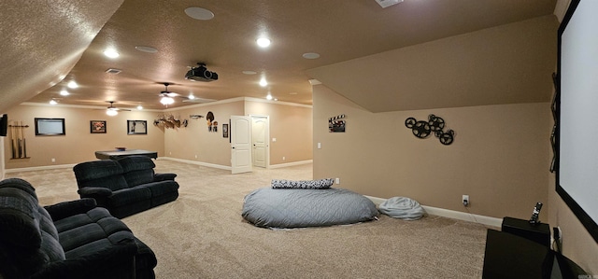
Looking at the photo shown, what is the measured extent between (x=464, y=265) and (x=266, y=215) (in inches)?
96.8

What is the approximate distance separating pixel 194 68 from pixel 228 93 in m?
3.69

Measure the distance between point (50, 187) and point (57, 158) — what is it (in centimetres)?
445

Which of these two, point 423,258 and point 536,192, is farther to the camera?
point 536,192

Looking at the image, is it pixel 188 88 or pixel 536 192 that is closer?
pixel 536 192

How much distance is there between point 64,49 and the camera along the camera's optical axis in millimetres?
2566

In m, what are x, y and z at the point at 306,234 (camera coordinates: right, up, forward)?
(0.11, -1.27, 3.51)

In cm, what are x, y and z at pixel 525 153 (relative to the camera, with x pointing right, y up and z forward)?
(314, -19, 365)

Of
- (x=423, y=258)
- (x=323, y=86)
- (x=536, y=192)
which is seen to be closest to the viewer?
(x=423, y=258)

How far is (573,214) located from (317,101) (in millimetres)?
4563

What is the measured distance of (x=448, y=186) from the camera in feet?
14.1

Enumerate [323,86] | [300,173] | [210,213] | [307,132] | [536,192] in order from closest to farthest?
1. [536,192]
2. [210,213]
3. [323,86]
4. [300,173]
5. [307,132]

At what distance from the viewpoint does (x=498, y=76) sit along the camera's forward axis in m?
3.37

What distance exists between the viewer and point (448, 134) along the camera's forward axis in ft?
14.0

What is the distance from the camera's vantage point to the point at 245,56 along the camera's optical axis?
4.02m

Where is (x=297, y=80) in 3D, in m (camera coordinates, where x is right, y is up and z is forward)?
(-0.03, 1.29, 5.77)

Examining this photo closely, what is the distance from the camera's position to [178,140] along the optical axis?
11922 millimetres

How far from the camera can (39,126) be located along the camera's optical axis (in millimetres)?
9648

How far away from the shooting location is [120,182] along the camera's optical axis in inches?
183

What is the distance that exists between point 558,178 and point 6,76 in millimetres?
4794

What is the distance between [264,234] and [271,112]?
6.31m

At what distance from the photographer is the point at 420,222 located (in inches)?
157

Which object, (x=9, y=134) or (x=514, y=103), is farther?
(x=9, y=134)
